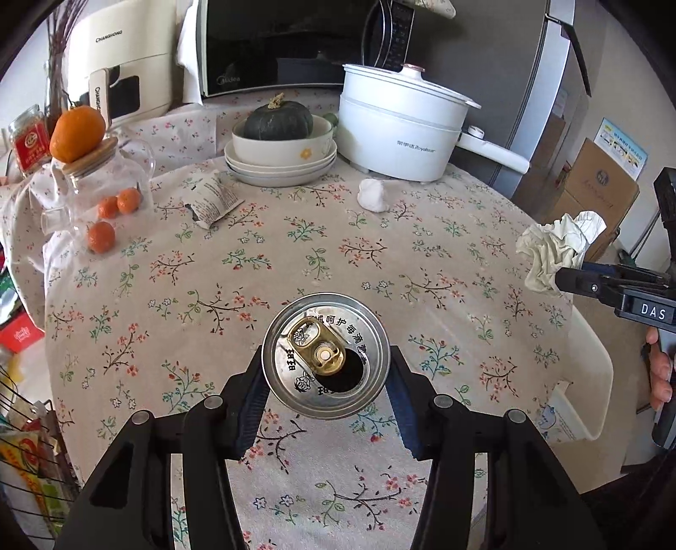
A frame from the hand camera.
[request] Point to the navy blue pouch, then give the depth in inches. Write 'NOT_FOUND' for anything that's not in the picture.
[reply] NOT_FOUND
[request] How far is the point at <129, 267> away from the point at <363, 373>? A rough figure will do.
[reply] About 11 in
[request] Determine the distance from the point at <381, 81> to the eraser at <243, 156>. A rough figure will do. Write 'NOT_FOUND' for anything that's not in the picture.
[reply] NOT_FOUND
